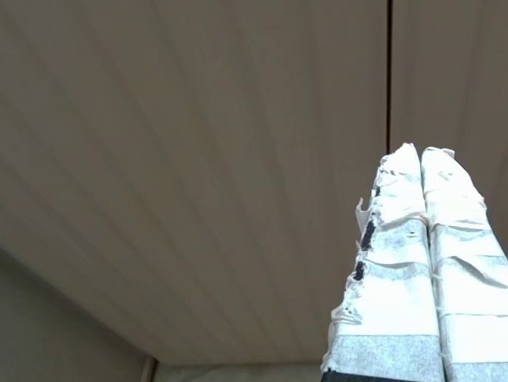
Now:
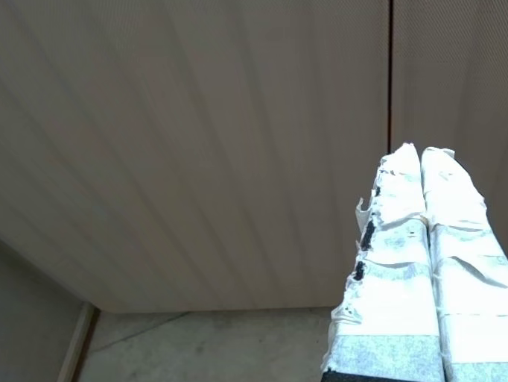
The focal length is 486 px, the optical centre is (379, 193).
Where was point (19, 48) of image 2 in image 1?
[158, 238]
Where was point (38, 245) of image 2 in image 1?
[129, 325]
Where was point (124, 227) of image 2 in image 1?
[196, 316]
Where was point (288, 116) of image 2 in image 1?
[321, 264]
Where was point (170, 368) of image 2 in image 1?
out of view
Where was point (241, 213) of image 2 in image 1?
[282, 308]
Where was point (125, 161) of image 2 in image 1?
[207, 284]
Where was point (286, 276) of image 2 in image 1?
[309, 342]
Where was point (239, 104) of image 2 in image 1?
[290, 259]
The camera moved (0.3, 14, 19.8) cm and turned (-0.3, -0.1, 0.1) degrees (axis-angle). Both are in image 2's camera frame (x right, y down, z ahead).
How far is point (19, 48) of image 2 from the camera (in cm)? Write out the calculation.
In image 1: (158, 238)
Lens distortion: small
With the camera's turn undone = (158, 238) rotated by (0.3, 0.1, -0.1) degrees = (159, 236)
Shift in y = 236 - 48 = 188 px
Pixels from centre = 236 - 193 = 43 px
Depth = (focal length * move down - pixels from centre * move ahead) / shift = (486 * 14 - 43 * 19.8) / 188 = (6804 - 851.4) / 188 = 5952.6 / 188 = 31.7 cm
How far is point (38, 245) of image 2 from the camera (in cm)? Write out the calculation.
In image 1: (129, 325)
Lens distortion: small
With the camera's turn undone = (129, 325) rotated by (0.3, 0.1, -0.1) degrees = (131, 323)
Shift in x = 131 - 38 = 93 px
Pixels from centre = 131 - 379 = -248 px
Depth = (focal length * move right - pixels from centre * move ahead) / shift = (486 * 0.3 - (-248) * 19.8) / 93 = (145.8 - (-4910.4)) / 93 = 5056.2 / 93 = 54.4 cm
